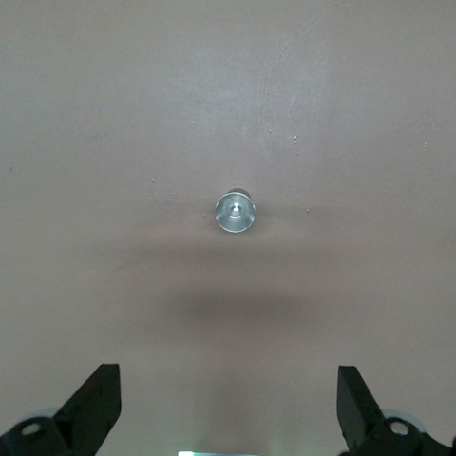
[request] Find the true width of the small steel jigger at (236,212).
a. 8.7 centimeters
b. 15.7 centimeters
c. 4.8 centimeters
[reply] c
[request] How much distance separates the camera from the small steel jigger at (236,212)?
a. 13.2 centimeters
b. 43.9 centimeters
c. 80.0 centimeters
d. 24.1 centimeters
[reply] b
